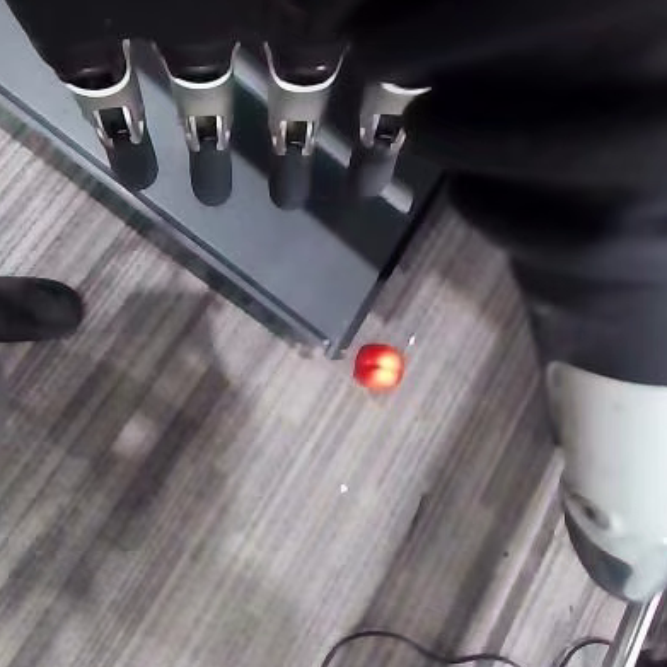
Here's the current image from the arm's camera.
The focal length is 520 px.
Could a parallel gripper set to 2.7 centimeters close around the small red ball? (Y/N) N
